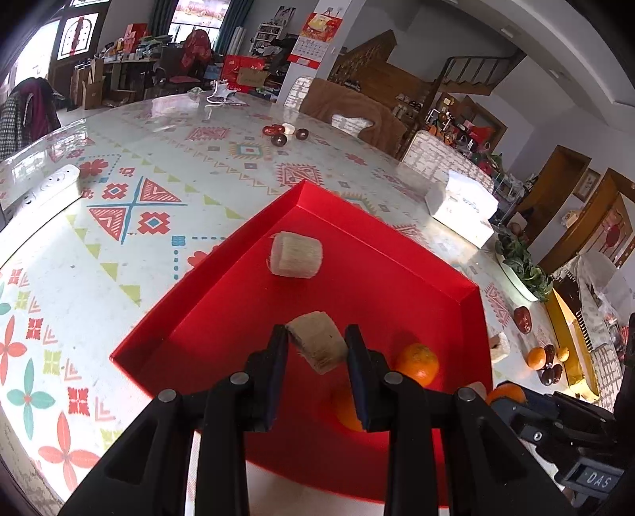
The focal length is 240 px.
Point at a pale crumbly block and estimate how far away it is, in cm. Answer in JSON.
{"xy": [318, 339], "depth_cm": 10.5}
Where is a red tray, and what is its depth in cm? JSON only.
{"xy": [378, 280], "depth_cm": 22.9}
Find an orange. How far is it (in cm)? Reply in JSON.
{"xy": [417, 362], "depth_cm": 14.7}
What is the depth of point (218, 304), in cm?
15.2
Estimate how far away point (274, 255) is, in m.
0.173
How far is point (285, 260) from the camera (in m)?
0.166
